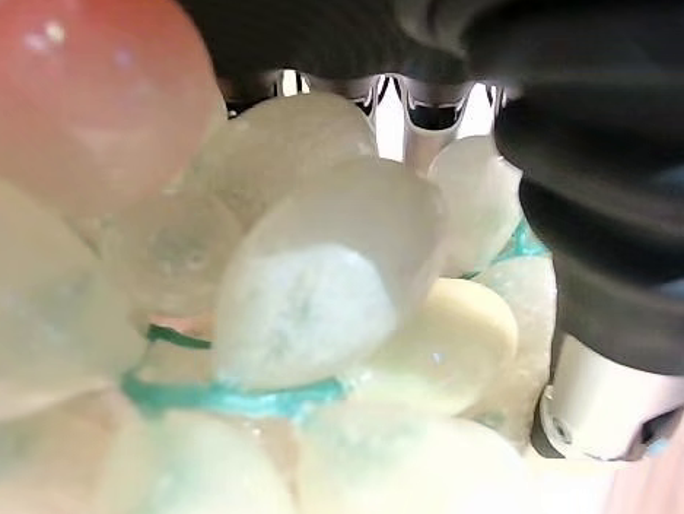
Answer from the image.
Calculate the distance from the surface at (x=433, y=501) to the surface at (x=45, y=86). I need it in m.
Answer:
0.094
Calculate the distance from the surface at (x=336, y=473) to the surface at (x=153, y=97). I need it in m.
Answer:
0.074
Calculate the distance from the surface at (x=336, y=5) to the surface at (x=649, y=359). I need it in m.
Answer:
0.065
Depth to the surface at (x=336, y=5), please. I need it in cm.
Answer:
6.7
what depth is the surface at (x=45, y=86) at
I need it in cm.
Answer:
7.5
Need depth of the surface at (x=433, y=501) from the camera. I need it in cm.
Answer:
8.3
